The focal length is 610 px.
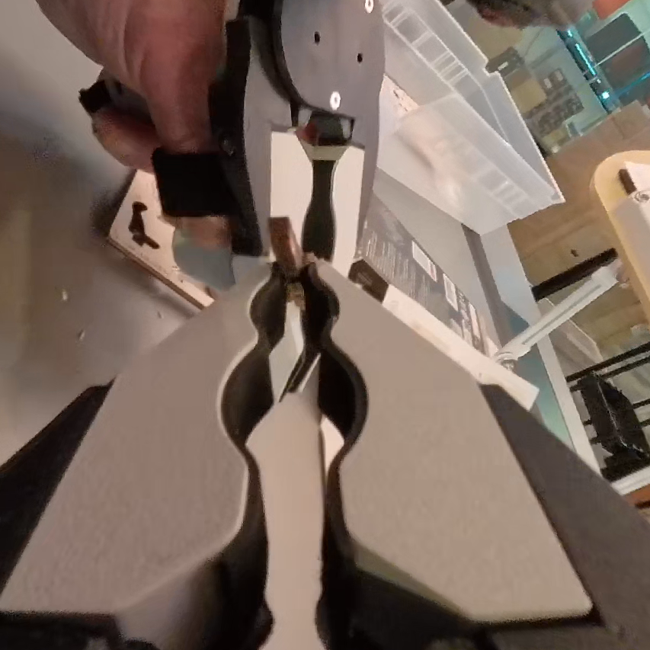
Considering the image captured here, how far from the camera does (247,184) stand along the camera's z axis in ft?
0.639

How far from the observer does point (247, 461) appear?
81 mm

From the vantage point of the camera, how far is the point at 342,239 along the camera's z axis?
0.249 meters

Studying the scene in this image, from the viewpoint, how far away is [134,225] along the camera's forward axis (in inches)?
10.96

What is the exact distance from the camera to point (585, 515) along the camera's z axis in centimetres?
7.6

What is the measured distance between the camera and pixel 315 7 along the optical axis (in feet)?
0.658

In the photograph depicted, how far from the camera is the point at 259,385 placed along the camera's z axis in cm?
10.3

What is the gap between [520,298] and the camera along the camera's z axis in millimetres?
789
